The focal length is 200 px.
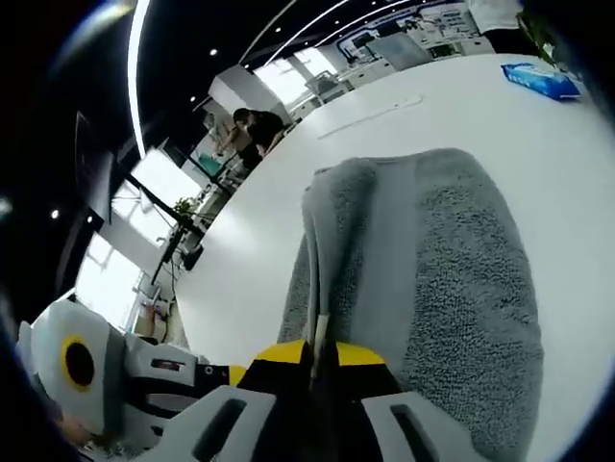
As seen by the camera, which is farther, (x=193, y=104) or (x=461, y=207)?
(x=193, y=104)

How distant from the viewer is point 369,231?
15.2 cm

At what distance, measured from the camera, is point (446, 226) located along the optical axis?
112 mm

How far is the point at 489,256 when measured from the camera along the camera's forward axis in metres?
0.082

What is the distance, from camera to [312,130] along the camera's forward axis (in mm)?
629

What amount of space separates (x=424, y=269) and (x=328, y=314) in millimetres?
66

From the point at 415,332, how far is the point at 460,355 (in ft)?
0.094

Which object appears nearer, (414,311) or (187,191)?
(414,311)

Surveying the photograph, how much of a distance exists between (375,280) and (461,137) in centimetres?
20.0

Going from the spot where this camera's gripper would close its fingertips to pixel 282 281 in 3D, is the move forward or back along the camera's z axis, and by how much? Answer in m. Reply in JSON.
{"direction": "forward", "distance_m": 0.083}

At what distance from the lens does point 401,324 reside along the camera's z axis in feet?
0.320

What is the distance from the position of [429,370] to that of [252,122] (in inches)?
87.70

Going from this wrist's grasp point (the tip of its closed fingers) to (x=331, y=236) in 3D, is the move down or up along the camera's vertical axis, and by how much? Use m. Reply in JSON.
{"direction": "up", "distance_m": 0.062}

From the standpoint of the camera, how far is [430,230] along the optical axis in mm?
120

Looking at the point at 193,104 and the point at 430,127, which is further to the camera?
the point at 193,104

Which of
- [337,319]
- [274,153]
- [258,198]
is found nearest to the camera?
[337,319]

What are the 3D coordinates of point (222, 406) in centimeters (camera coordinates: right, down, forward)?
(-3.0, 5.1, 4.5)

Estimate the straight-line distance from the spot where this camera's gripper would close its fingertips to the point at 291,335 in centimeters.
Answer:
4.2

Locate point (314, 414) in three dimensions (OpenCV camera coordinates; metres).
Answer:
(0.000, 0.093, 0.085)

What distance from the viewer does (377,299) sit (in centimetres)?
11.7

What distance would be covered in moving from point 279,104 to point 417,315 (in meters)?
2.451

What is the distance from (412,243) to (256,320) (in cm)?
16.9

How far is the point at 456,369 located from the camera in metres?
0.063

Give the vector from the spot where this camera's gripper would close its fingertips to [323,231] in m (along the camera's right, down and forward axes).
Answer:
(-0.005, -0.066, 0.020)

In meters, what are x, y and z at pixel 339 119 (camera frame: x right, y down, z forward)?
(0.071, -0.367, 0.506)

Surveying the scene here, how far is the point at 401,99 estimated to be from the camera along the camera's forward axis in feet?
1.123

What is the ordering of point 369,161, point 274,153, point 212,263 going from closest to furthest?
point 369,161
point 212,263
point 274,153
